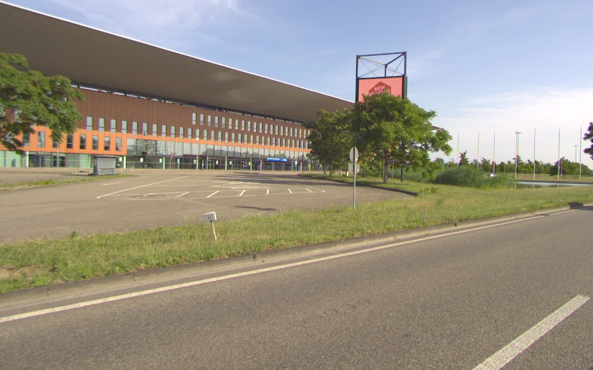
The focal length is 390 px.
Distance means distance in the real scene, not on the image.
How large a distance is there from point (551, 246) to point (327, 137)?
51662 millimetres

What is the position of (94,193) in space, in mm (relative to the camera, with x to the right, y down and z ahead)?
(-10215, 390, 19607)

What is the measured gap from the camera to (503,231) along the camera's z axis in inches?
401

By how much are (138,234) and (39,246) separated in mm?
1927

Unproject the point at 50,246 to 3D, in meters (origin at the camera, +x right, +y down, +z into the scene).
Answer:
(-4.31, 1.04, 6.85)

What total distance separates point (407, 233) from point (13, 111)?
27.0 m

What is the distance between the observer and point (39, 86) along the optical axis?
2558 cm

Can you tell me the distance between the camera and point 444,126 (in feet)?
122

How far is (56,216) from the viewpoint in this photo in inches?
469

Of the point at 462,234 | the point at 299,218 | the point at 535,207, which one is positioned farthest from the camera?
the point at 535,207

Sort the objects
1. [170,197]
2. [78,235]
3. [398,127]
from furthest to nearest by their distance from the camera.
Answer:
[398,127]
[170,197]
[78,235]

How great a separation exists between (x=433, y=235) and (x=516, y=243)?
1747mm

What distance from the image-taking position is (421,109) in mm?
37388

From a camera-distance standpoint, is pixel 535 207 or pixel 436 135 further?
pixel 436 135

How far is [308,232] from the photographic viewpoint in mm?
8430

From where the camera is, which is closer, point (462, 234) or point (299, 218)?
point (462, 234)

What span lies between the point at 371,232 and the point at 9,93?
2741 cm

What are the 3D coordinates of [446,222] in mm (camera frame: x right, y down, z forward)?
(4166, 989, 10859)

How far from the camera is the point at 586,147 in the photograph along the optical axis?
63.1m

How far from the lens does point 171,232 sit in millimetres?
8450

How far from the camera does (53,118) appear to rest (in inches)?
980

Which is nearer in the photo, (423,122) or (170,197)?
(170,197)

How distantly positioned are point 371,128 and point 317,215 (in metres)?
25.3
